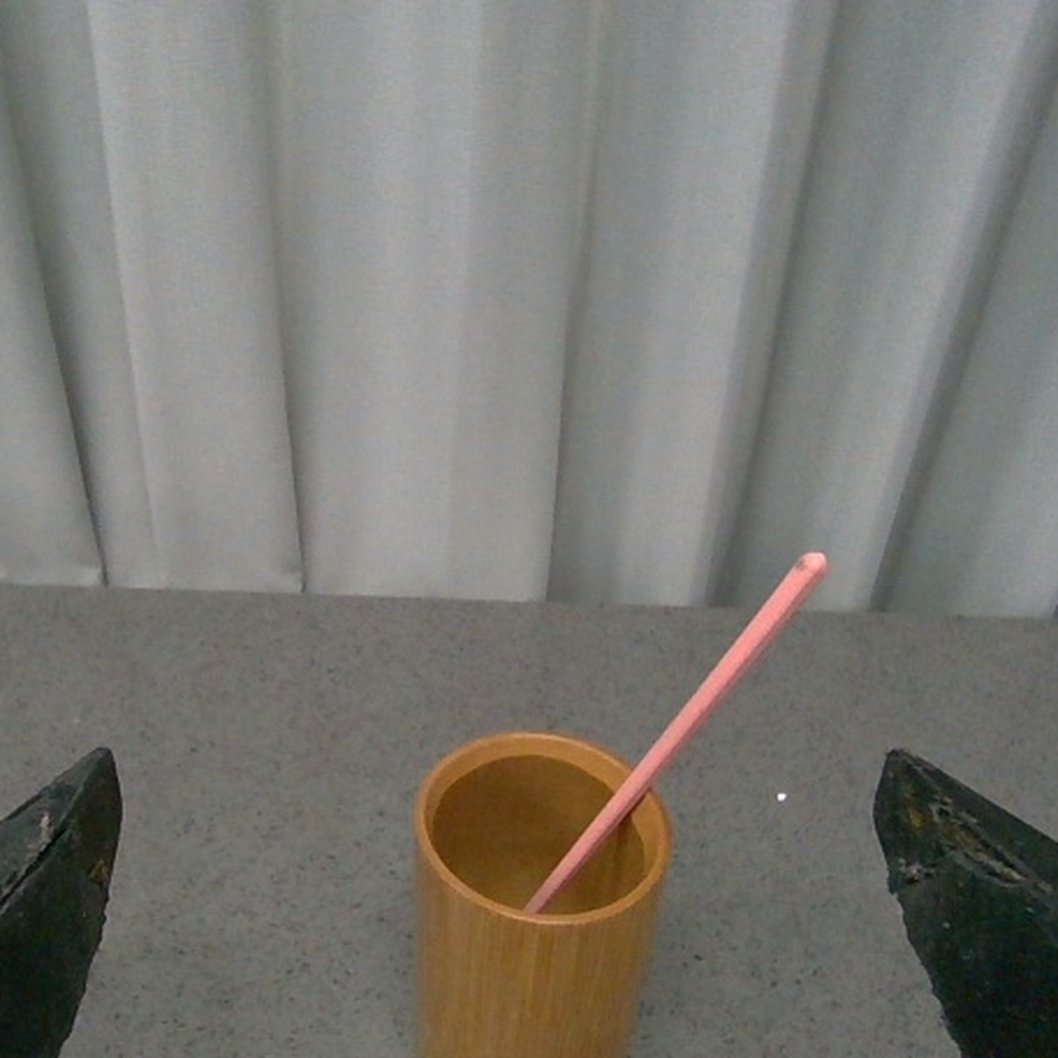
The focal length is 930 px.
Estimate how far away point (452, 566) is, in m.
0.629
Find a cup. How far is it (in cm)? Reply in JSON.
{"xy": [529, 996], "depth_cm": 28.3}
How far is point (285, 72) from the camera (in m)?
0.501
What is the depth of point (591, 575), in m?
0.667
